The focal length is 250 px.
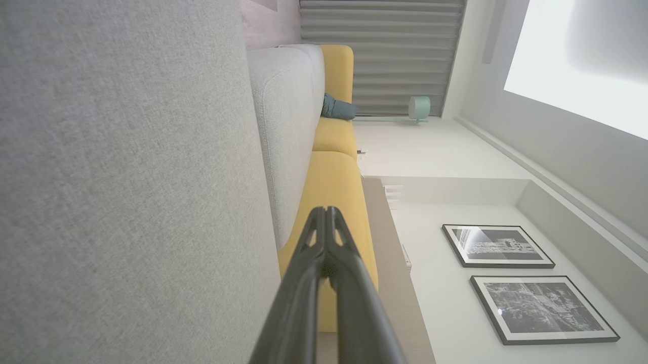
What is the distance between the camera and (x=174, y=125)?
187 mm

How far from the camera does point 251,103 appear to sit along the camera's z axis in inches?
15.17

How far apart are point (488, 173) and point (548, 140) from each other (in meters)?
0.61

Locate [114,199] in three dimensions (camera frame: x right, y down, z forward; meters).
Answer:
(-0.121, 0.005, 0.139)

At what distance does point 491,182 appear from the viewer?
6.786 ft

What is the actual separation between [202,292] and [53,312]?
0.12 metres

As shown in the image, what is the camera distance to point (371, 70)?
11.088ft

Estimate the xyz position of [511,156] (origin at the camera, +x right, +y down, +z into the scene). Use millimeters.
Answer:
(1864, -349, 2404)

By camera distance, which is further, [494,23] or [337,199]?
[494,23]

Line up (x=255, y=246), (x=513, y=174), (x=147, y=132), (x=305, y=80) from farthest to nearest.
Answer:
(x=513, y=174)
(x=305, y=80)
(x=255, y=246)
(x=147, y=132)

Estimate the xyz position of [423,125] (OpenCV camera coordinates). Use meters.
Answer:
(1.373, -0.919, 3.371)

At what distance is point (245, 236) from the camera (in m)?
0.33

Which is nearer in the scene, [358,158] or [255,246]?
[255,246]

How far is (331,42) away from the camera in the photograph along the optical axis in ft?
10.55

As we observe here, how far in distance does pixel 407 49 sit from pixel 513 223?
2525 millimetres

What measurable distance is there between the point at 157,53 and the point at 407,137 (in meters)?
2.98

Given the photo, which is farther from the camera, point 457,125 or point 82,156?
point 457,125

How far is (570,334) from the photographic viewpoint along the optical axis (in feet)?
3.80

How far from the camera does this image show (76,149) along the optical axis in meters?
0.12

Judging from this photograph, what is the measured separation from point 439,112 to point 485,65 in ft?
2.59

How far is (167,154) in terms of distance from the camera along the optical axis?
181 mm

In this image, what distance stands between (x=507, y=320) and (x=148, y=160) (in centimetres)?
165.9

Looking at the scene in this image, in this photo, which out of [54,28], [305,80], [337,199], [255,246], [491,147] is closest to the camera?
[54,28]
